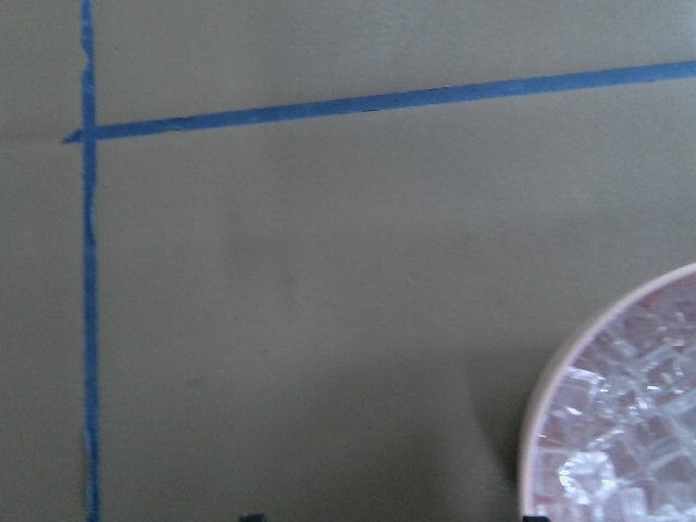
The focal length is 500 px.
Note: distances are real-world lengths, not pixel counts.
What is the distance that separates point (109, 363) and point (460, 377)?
22.9 centimetres

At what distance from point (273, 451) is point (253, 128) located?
20.9 cm

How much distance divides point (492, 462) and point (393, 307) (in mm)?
111

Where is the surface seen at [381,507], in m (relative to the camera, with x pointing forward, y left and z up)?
(0.311, -0.020, -0.154)

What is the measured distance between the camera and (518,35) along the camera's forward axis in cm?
31.8

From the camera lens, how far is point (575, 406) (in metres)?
0.247

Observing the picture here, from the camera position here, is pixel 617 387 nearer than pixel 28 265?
Yes

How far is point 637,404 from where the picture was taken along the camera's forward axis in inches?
9.77

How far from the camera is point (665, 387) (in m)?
0.245

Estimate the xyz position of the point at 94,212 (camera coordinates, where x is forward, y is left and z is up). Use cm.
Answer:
(33.9, 17.2, 3.2)

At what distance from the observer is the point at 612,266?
0.305m

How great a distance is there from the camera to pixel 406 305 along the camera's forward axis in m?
0.316

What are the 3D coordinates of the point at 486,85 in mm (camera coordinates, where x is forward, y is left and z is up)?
(318, -87, 110)

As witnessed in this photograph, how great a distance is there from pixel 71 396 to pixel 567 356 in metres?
0.306

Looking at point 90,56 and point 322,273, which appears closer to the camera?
point 322,273

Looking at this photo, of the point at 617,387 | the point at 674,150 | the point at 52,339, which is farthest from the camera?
the point at 52,339

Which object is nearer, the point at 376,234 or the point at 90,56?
the point at 376,234

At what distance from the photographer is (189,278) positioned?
13.00 inches

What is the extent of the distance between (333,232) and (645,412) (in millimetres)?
197

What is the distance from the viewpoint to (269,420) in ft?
1.053

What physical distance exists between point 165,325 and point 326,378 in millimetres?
111

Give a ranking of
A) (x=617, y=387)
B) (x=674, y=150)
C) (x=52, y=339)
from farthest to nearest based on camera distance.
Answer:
(x=52, y=339) > (x=674, y=150) > (x=617, y=387)

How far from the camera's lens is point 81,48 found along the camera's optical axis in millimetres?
346
